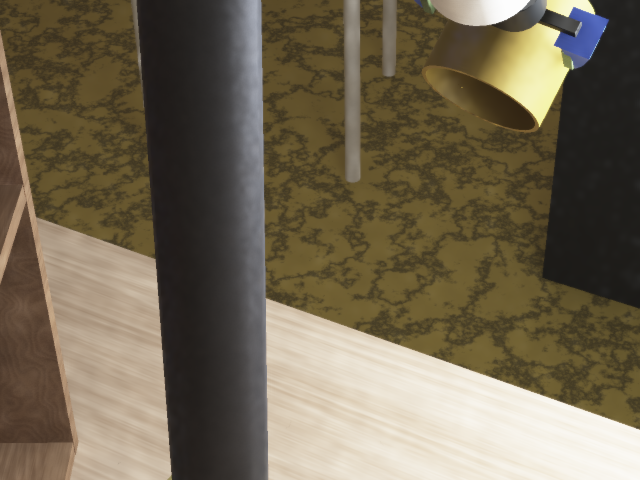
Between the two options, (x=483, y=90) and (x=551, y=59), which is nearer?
(x=551, y=59)

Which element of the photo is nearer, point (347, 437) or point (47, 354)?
point (47, 354)

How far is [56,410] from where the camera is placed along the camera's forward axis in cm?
103.9

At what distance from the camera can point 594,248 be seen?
2.139 meters

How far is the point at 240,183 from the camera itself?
593 mm

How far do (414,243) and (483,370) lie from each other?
0.330 metres

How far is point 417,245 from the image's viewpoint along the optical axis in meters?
2.308

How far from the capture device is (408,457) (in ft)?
3.481

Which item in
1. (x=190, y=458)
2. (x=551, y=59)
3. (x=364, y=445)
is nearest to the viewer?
(x=190, y=458)

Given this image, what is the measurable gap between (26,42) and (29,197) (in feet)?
6.737

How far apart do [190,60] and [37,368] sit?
0.516 m

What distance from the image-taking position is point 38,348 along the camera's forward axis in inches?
39.31

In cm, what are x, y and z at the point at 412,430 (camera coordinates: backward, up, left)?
(-108.4, -15.5, -7.5)

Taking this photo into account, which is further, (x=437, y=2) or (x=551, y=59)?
(x=551, y=59)

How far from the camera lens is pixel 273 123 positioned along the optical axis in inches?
103.10

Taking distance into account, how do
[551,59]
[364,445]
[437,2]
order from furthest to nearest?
1. [364,445]
2. [551,59]
3. [437,2]

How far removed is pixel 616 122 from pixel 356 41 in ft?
1.659

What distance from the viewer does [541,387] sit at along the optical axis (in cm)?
203.0

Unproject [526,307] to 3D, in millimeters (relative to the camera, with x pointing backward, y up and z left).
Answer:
(-2175, -110, -337)

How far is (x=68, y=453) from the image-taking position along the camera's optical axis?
3.452ft

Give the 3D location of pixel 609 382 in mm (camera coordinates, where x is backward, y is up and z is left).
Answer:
(-2036, -218, -442)

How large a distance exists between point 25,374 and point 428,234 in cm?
138.5

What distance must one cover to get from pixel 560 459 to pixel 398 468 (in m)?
0.129
